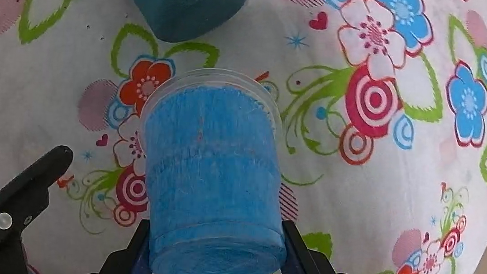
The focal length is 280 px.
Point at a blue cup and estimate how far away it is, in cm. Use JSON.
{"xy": [212, 177], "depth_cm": 9.5}
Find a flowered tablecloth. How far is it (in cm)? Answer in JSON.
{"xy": [378, 100], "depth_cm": 18.6}
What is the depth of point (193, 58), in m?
0.18
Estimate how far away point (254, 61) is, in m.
0.18
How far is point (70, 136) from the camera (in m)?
0.18
